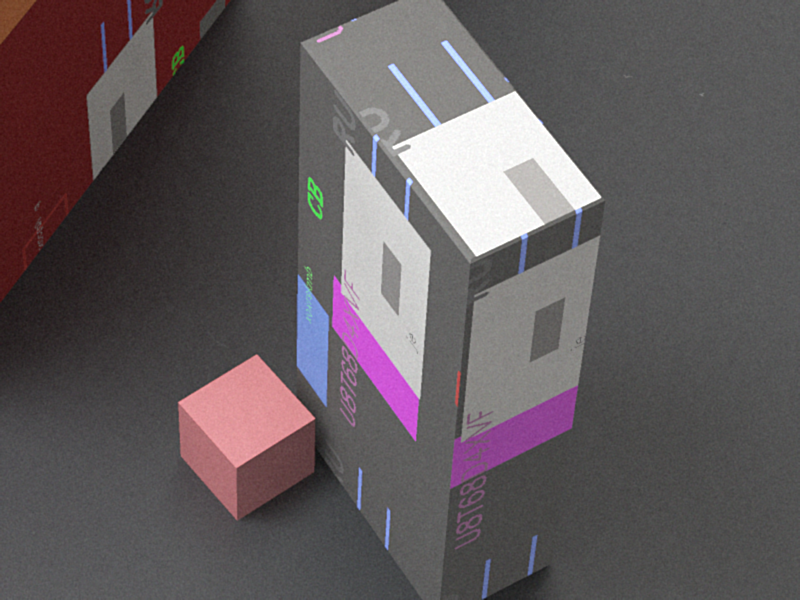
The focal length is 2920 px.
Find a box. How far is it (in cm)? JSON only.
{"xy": [439, 296], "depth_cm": 75.8}
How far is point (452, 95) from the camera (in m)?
0.761
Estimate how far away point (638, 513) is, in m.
0.899
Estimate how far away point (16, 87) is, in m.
0.880
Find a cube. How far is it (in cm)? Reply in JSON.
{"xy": [247, 437], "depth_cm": 87.6}
